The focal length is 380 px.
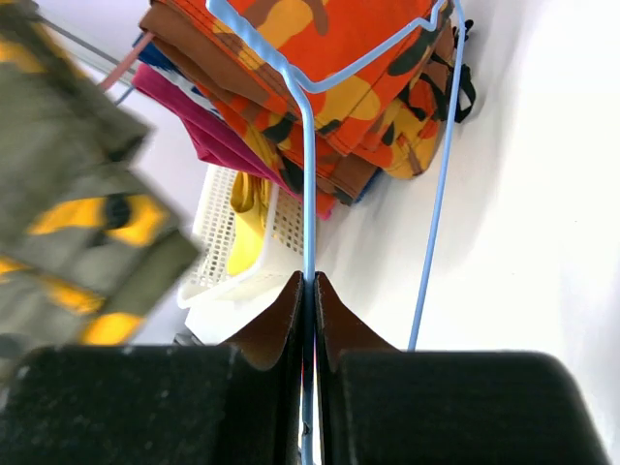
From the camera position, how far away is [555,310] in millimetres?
277

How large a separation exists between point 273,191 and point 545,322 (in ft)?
1.051

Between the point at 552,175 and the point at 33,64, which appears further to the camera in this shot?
the point at 552,175

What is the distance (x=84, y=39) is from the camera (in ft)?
2.057

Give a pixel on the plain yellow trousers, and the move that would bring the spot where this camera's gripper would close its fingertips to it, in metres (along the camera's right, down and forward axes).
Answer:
(247, 218), offset (-0.081, -0.037, 0.315)

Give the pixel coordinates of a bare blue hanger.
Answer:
(309,184)

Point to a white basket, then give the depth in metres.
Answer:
(218, 208), 0.751 metres

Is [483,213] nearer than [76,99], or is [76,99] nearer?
[76,99]

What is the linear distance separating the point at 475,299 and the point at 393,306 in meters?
0.092

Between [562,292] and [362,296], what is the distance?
0.684 feet

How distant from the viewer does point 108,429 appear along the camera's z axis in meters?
0.030

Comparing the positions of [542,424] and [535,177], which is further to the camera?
[535,177]

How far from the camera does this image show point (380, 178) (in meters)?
0.493

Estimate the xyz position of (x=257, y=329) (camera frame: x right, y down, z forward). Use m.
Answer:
(-0.014, 0.022, 0.090)

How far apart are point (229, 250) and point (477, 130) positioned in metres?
0.528

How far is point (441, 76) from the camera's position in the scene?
392 millimetres

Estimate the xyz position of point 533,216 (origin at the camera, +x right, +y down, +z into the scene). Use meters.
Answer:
(0.183, -0.016, 0.315)

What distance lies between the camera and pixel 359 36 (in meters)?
0.308

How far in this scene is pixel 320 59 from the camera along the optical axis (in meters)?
0.304

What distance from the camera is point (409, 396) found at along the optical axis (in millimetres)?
32
